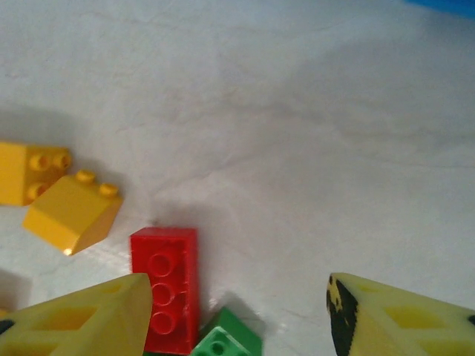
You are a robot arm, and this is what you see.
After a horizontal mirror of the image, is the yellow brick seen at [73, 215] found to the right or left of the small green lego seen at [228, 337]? right
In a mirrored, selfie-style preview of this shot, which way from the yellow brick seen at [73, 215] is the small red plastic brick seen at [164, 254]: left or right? left
